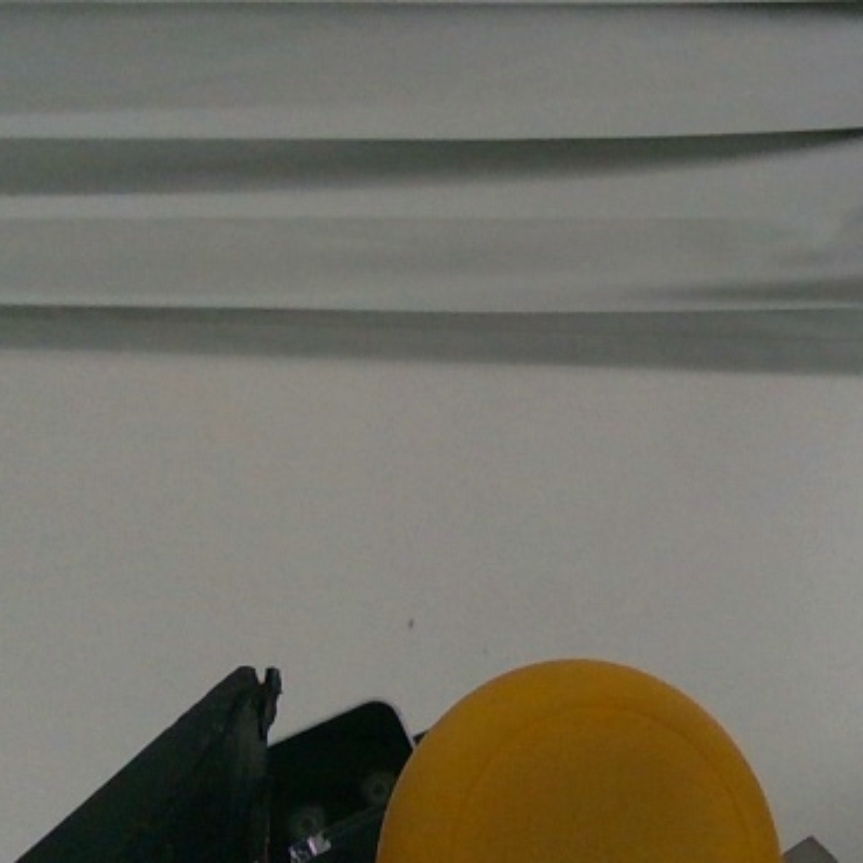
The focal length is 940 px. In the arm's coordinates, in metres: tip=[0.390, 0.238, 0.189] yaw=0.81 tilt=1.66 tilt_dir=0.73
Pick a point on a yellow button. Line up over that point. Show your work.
Yellow button: pixel (578, 850)
Going straight down, the gripper lands: right of the image
Error right in the image ≈ -0.023 m
Error up in the image ≈ 0.001 m
Image right, in the arm's axes = (cos(yaw), sin(yaw)) = (cos(0.81), sin(0.81)) = (0.689, 0.724)
Image up, in the arm's axes = (-sin(yaw), cos(yaw)) = (-0.724, 0.689)
Move = error right × image right + error up × image up = -0.023 × (0.689, 0.724) + 0.001 × (-0.724, 0.689) = (-0.017, -0.016) m
Goal = tip + move = (0.390, 0.238) + (-0.017, -0.016) = (0.373, 0.222) m
Distance to move = √((-0.017)² + (-0.016)²) = 0.023 m
Lined up before moving (within 0.02 m)? 0.023 ≥ 0.02, so no
